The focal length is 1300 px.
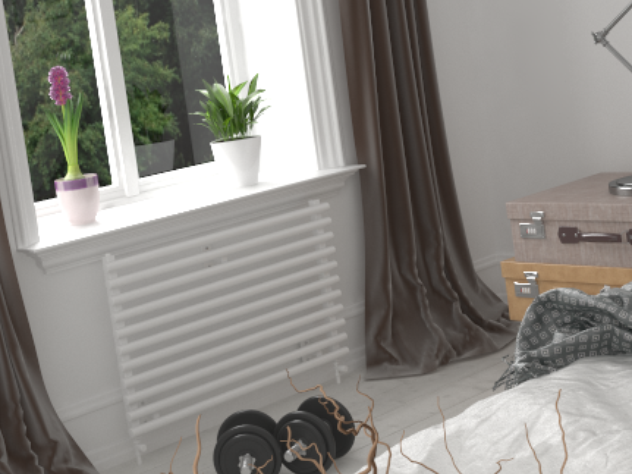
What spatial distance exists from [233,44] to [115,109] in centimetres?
56

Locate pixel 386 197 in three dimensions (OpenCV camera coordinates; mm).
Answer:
(235, -135, 4430)

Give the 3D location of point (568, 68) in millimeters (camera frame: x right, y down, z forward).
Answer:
(870, -587, 4576)

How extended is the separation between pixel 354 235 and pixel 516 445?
7.72 feet

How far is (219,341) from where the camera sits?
4.03 meters

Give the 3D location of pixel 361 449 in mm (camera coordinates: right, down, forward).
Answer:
(121, 580, 3634)

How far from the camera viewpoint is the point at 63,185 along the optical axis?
378 centimetres

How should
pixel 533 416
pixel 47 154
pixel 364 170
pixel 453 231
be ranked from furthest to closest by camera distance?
1. pixel 453 231
2. pixel 364 170
3. pixel 47 154
4. pixel 533 416

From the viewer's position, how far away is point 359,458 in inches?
140

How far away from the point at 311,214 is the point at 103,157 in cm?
69

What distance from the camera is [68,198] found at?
3783 mm

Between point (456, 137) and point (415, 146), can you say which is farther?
point (456, 137)

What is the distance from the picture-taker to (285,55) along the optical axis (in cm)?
435

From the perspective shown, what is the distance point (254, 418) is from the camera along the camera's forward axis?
3.51m

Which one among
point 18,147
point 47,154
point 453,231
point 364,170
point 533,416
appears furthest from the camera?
point 453,231

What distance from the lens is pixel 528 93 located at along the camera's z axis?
472 centimetres

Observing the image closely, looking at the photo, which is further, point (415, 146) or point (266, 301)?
point (415, 146)

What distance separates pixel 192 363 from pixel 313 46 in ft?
3.84

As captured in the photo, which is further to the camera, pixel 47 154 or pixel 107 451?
pixel 47 154

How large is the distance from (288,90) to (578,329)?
2121 mm

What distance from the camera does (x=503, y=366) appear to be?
4.26 m

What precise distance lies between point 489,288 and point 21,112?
186 centimetres

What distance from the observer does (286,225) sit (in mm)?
4218
